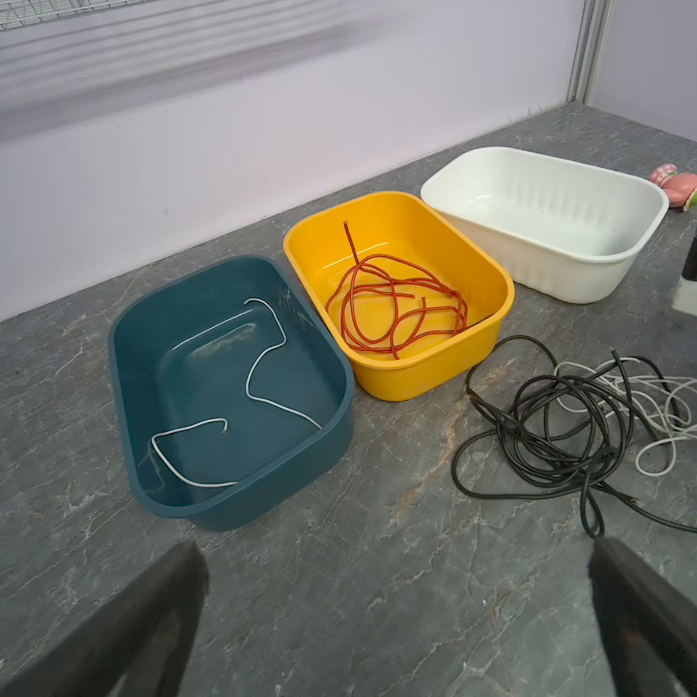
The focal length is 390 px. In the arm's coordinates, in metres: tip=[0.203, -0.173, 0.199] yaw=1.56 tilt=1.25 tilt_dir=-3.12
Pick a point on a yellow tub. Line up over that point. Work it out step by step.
Yellow tub: at (394, 223)
Going straight down, the gripper lands at: (415, 681)
Error right in the image ≈ 0.000 m
Error up in the image ≈ 0.412 m
Image right, in the arm's axes = (cos(yaw), sin(yaw)) = (cos(1.56), sin(1.56)) = (0.011, 1.000)
Image up, in the arm's axes = (-sin(yaw), cos(yaw)) = (-1.000, 0.011)
Move = error right × image right + error up × image up = 0.000 × (0.011, 1.000) + 0.412 × (-1.000, 0.011) = (-0.412, 0.005) m
Goal = tip + move = (0.203, -0.173) + (-0.412, 0.005) = (-0.209, -0.168) m
Distance to move = √((-0.412)² + 0.005²) = 0.412 m
Lined up to begin with (within 0.02 m)? 0.412 ≥ 0.02, so no
